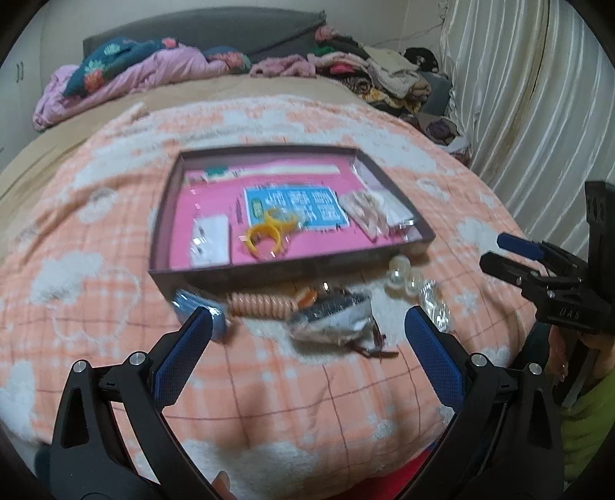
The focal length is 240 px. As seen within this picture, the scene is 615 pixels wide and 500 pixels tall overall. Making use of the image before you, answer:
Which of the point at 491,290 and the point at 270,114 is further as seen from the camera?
the point at 270,114

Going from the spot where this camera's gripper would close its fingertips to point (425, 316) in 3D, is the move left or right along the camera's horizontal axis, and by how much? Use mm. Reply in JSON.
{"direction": "right", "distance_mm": 55}

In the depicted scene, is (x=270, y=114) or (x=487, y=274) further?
(x=270, y=114)

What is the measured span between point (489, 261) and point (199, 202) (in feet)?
1.049

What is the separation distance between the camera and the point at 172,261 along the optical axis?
0.214 meters

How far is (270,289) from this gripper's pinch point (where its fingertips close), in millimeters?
95

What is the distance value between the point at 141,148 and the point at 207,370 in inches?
17.93

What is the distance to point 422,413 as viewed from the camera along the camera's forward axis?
16.1 centimetres

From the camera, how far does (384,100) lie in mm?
1470

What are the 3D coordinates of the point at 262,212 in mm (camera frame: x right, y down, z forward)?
(-54, -39, 280)

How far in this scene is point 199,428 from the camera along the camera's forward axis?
0.127 metres

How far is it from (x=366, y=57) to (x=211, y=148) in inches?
72.02

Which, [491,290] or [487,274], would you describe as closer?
[487,274]

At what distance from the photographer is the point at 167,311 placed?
182mm

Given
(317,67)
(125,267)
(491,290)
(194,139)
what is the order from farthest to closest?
(317,67)
(194,139)
(491,290)
(125,267)

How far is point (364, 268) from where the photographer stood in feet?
0.817

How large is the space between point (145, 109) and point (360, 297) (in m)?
0.813

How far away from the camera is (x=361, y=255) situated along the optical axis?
0.223 m

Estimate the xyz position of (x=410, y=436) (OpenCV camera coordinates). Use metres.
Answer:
(0.096, 0.176, 0.149)

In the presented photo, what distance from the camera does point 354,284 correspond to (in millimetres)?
243

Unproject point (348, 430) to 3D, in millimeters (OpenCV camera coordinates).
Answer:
(34, 152, 148)

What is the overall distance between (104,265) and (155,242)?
8.7 cm

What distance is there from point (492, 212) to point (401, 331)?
0.406 meters

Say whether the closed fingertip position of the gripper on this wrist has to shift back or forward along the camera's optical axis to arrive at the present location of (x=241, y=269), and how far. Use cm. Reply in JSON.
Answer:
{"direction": "forward", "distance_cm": 5.7}

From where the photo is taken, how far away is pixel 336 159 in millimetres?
394

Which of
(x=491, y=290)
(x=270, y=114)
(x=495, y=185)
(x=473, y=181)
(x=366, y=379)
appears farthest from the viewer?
(x=495, y=185)

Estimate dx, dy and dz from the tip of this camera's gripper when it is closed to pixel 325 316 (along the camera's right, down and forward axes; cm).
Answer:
(1.4, 1.9, 4.1)
